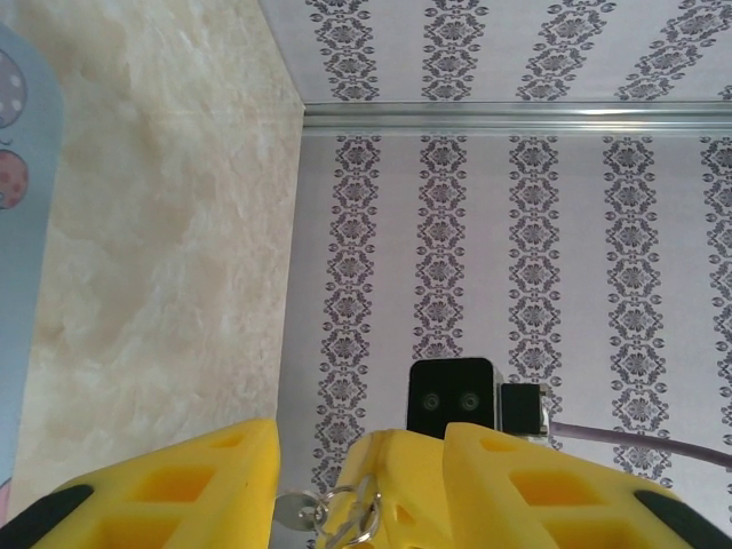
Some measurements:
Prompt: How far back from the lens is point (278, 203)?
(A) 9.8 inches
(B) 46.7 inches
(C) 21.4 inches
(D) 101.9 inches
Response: (C) 21.4 inches

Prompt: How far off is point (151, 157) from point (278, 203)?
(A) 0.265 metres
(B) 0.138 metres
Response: (A) 0.265 metres

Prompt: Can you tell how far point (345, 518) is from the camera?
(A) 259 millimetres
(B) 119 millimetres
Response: (B) 119 millimetres

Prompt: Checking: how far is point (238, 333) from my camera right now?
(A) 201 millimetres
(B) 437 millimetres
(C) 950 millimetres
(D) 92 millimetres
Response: (B) 437 millimetres

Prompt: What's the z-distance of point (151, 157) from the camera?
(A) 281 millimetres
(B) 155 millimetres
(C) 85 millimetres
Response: (A) 281 millimetres

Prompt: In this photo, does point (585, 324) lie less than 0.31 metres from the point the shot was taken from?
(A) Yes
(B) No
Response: (B) No

